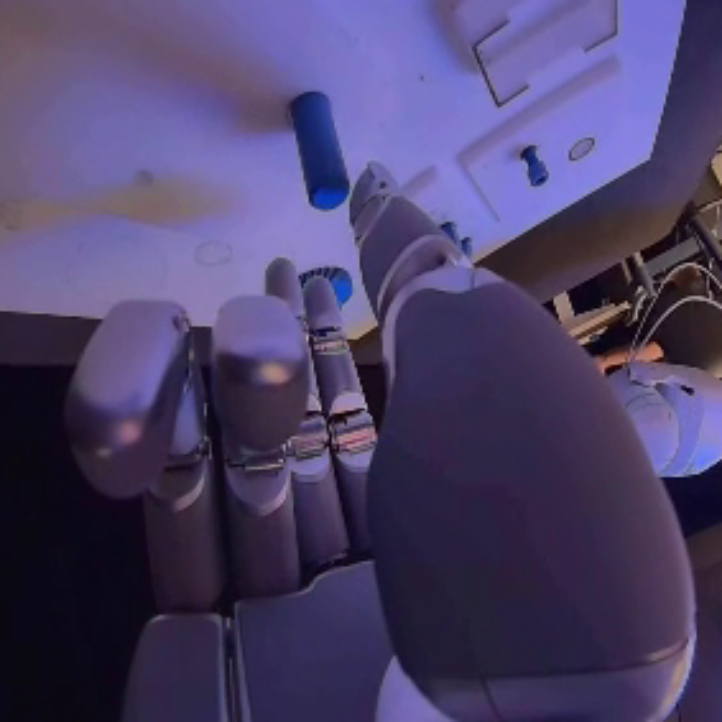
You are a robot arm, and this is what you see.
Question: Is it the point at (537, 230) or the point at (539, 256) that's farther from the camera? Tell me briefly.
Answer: I think the point at (539, 256).

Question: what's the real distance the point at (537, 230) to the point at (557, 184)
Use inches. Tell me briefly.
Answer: Roughly 3.5 in.

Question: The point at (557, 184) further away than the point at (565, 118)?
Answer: yes

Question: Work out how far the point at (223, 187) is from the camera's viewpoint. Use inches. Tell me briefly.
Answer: The depth is 6.5 in.

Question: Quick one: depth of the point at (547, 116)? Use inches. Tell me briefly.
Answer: 6.6 in.

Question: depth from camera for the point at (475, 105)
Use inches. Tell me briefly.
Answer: It's roughly 6.4 in from the lens.

